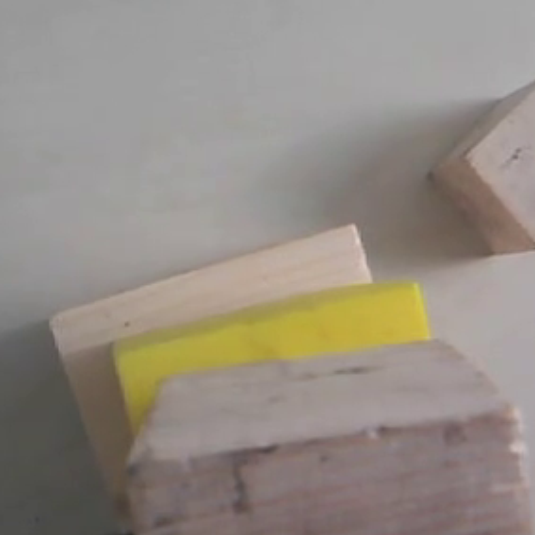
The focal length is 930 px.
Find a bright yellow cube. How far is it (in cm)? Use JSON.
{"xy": [337, 320], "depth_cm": 17.9}
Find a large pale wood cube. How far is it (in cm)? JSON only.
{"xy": [333, 522], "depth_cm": 11.2}
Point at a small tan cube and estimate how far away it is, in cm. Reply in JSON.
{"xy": [534, 163], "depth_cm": 29.0}
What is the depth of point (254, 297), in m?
0.230
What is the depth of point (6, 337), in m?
0.295
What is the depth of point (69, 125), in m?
0.295
